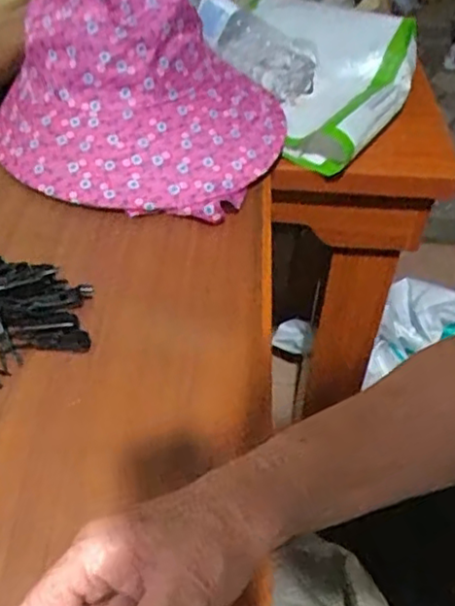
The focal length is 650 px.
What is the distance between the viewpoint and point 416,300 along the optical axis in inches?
49.31

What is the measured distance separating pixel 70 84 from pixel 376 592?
52.3 centimetres

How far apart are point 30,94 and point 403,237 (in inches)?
17.64

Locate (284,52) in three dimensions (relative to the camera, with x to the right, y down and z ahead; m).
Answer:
(0.066, -0.293, 0.771)

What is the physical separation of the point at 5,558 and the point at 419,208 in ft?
1.88

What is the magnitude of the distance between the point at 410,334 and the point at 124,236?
0.78 m

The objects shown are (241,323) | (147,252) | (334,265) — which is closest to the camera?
(241,323)

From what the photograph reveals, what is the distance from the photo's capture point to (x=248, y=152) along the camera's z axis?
664mm

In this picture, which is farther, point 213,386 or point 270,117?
point 270,117

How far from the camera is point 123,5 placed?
0.64 meters

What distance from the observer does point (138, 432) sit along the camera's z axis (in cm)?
43.6

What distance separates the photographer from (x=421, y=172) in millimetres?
722

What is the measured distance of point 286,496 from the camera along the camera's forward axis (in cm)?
29.1

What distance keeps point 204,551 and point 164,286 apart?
30.5 cm

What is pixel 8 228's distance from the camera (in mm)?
595

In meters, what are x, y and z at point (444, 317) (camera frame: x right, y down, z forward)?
(0.408, 0.027, 1.241)

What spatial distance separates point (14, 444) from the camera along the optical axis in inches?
16.55

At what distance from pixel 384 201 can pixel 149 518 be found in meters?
0.55

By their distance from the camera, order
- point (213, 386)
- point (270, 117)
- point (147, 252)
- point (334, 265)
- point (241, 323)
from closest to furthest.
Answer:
1. point (213, 386)
2. point (241, 323)
3. point (147, 252)
4. point (270, 117)
5. point (334, 265)

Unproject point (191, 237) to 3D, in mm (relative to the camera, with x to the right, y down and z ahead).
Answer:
(-33, -60, 595)

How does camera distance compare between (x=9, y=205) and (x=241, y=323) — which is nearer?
(x=241, y=323)

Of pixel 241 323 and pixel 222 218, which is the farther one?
pixel 222 218

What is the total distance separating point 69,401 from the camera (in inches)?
17.62
